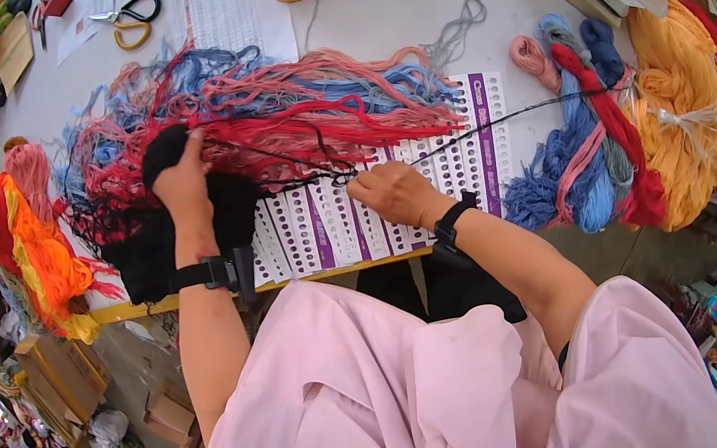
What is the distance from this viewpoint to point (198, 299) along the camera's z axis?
0.286m

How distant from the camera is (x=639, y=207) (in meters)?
0.447

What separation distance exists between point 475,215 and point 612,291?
21.2 centimetres

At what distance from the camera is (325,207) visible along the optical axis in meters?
0.484

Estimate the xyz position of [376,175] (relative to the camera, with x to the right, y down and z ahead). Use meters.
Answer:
(0.025, -0.068, 0.436)

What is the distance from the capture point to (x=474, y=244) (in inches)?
14.16

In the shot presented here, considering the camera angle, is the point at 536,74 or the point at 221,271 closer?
the point at 221,271

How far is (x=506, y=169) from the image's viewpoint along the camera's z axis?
461 millimetres

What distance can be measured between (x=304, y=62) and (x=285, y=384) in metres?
0.416

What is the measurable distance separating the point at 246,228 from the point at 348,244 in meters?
0.167

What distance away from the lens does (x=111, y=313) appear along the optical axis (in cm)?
58.6

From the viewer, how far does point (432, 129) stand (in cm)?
43.7

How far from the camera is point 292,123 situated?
416mm

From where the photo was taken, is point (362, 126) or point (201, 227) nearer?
point (201, 227)

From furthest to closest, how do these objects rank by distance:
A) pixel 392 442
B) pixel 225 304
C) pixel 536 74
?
pixel 536 74, pixel 225 304, pixel 392 442

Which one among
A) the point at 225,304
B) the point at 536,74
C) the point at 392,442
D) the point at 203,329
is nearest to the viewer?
the point at 392,442

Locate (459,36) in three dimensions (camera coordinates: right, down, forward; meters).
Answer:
(0.145, -0.287, 0.392)

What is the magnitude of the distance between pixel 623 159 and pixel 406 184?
400mm

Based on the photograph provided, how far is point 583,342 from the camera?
0.155m

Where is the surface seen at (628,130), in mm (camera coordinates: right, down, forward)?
(449, -174, 363)

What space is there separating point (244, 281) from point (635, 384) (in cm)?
39.0

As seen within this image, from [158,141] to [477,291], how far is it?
511mm
